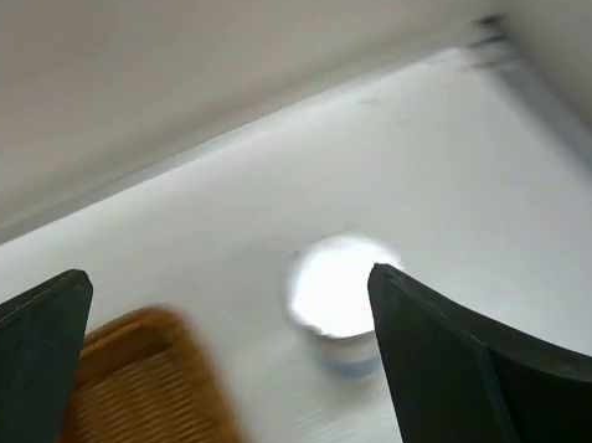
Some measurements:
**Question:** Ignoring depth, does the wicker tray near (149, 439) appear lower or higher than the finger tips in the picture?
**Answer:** In the picture, the wicker tray near (149, 439) appears lower than the finger tips.

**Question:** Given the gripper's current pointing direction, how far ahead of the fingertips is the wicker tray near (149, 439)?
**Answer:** The wicker tray near (149, 439): 2.8 centimeters.

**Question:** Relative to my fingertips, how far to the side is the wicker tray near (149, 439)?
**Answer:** 6.8 centimeters left, roughly.

